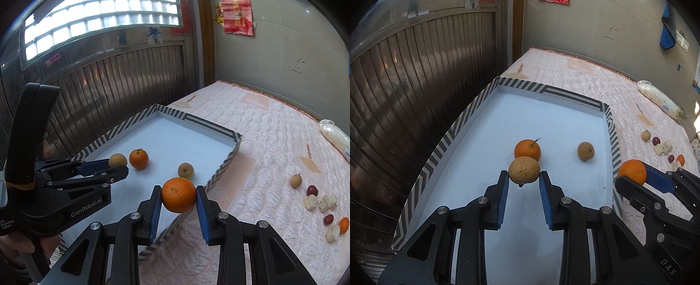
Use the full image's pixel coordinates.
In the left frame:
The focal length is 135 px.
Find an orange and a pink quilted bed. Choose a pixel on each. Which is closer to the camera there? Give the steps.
Orange: pixel (179, 194), depth ≈ 10.6 cm
Pink quilted bed: pixel (273, 140), depth ≈ 24.9 cm
Comparison: 10.6 < 24.9
Closer to the camera: orange
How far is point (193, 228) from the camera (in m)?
0.151
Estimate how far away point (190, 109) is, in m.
0.362
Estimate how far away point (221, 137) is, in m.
0.244
